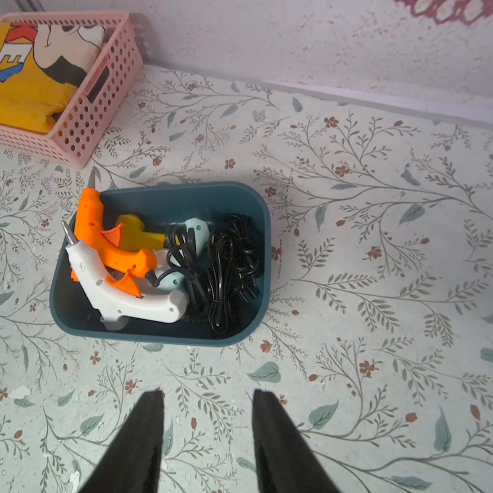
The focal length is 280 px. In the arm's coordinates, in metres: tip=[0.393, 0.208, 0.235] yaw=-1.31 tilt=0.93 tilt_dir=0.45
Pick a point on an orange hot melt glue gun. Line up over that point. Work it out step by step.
Orange hot melt glue gun: pixel (89, 227)
Where the gripper would land: (262, 399)
Gap right in the picture ≈ -0.169 m
Gap up in the picture ≈ 0.158 m
Picture right, in the arm's axes = (cos(yaw), sin(yaw)) = (cos(-1.31), sin(-1.31)) = (0.258, -0.966)
Picture up, in the arm's axes = (-sin(yaw), cos(yaw)) = (0.966, 0.258)
Move = gap right · picture right + gap up · picture up = -0.169 · (0.258, -0.966) + 0.158 · (0.966, 0.258) = (0.109, 0.204) m
New position = tip + move = (0.393, 0.208) + (0.109, 0.204) = (0.502, 0.412) m
Distance to move = √(0.109² + 0.204²) = 0.231 m
Lined up to begin with (within 0.02 m)? 0.231 ≥ 0.02, so no
